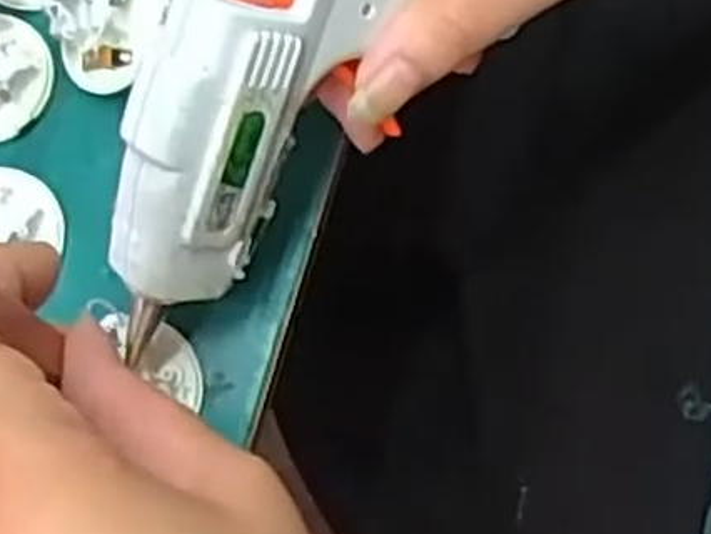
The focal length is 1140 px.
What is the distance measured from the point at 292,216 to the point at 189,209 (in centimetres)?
6.3

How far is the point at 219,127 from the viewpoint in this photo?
0.825ft

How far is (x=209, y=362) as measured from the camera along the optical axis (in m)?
0.31

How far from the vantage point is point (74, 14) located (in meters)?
0.30

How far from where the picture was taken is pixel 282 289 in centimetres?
31.5

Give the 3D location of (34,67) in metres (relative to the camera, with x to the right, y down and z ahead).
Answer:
(-0.090, -0.056, 0.319)

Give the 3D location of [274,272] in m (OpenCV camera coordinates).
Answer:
(-0.022, 0.001, 0.316)

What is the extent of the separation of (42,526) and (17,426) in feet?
0.06

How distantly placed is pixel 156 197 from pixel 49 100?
85 mm

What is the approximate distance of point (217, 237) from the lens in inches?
10.50

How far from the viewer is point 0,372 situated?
0.19 m

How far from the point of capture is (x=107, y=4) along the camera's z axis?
0.30m

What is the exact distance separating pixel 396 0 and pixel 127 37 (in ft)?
0.26

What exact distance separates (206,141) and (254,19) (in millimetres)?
29

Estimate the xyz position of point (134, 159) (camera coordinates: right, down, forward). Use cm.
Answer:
(-5.0, -2.4, 25.6)

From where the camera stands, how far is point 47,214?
0.31 metres

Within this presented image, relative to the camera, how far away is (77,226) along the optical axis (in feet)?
1.04
